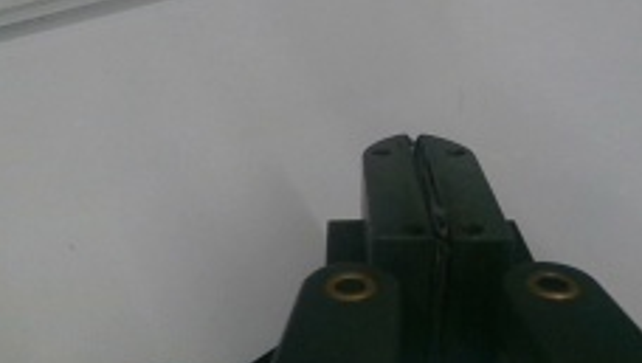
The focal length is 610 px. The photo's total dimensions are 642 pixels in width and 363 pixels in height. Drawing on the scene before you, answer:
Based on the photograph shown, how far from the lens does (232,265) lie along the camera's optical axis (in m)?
0.129

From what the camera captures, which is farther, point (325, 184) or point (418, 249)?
point (325, 184)

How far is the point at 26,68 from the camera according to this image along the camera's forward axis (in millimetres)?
148

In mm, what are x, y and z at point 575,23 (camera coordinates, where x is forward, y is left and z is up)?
(168, -73, 45)

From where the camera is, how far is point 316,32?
16.0 cm

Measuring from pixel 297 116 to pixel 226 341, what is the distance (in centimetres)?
5.4

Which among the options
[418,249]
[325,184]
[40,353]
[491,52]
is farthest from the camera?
[491,52]

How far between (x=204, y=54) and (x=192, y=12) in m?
0.015

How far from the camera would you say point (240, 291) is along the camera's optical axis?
0.127 m

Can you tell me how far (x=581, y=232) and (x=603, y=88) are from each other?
0.145 ft

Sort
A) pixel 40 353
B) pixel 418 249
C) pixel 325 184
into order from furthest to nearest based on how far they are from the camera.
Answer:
pixel 325 184, pixel 40 353, pixel 418 249

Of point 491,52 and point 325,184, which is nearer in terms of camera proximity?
point 325,184

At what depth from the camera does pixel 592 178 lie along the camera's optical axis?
14.5 centimetres

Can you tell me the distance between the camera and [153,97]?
147mm

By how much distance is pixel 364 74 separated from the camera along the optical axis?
0.506 ft

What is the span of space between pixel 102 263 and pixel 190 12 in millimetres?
69

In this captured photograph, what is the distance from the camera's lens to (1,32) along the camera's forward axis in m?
0.153

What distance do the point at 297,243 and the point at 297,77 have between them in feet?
0.145

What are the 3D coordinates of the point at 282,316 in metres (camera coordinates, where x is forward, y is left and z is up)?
(0.125, 0.007, -0.027)

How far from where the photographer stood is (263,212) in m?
0.135

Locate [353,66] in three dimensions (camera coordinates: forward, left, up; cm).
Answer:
(15.5, -0.9, 3.0)

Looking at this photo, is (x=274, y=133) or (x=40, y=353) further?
(x=274, y=133)

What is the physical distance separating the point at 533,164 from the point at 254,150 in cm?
6.7
